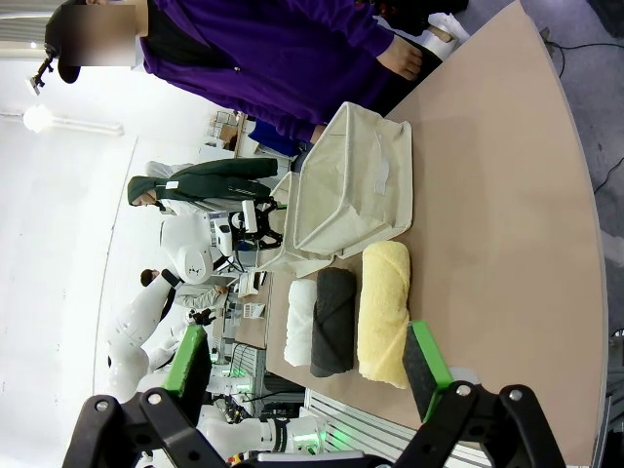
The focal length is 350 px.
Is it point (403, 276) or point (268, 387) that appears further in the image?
point (268, 387)

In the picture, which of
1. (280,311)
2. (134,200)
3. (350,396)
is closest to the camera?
(350,396)

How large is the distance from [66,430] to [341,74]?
5.679 metres

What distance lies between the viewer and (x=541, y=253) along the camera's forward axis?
33.3cm

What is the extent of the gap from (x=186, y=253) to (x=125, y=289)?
16.501ft

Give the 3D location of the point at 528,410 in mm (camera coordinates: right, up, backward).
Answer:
(58, -46, -75)

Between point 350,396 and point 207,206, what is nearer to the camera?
point 350,396

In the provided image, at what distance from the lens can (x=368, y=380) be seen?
613mm

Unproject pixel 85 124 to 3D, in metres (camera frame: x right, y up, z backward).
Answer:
(-4.089, 2.095, -5.180)

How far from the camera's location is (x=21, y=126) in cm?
476.7

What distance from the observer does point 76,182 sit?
16.811 ft

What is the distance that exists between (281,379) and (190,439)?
2194 mm

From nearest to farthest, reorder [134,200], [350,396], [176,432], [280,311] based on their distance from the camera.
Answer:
[176,432]
[350,396]
[280,311]
[134,200]

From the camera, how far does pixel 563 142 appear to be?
1.037ft

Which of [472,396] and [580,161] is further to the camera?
[580,161]

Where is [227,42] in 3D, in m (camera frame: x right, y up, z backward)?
(-0.191, 0.443, -0.687)

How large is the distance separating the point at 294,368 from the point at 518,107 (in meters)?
0.855

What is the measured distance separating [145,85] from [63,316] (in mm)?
3697

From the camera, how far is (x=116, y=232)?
527.3cm

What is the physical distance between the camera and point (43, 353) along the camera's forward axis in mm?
3959

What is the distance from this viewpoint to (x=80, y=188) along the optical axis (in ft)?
16.860

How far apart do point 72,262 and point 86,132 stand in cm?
252.3

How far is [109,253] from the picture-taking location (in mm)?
5090
